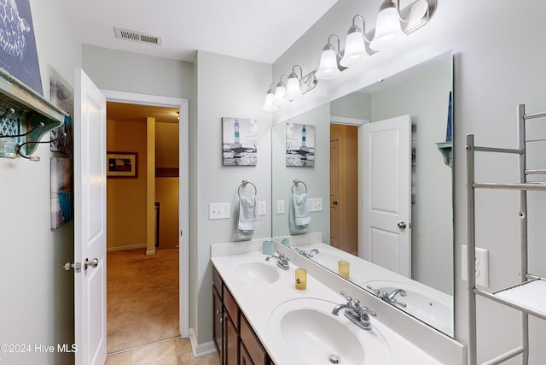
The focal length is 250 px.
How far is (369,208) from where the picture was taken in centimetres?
132

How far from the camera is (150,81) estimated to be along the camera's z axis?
2156 mm

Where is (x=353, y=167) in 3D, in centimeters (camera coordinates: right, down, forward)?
(45, -8, 141)

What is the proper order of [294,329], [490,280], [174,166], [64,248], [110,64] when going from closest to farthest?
[490,280] < [294,329] < [64,248] < [110,64] < [174,166]

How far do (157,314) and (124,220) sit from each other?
2914 millimetres

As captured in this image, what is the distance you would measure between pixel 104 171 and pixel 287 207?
4.85ft

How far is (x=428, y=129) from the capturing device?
3.28 feet

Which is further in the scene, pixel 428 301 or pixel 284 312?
pixel 284 312

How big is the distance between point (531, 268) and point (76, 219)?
6.41ft

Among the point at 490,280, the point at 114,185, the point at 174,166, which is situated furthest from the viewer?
the point at 174,166

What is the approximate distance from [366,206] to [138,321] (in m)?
2.53

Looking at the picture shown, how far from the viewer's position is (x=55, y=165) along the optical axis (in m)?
1.44

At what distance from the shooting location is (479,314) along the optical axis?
811mm

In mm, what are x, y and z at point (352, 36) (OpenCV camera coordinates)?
(391, -715, 1229)

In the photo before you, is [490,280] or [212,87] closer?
[490,280]

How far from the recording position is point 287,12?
160 centimetres

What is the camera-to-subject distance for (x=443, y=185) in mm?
945

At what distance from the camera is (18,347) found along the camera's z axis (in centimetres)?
106

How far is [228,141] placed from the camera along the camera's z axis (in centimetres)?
211

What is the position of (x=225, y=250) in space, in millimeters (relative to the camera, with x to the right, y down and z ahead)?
(-400, 569, 2117)

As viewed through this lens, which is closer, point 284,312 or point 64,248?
point 284,312

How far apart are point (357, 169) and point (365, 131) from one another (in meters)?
0.21

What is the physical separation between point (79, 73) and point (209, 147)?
929 millimetres
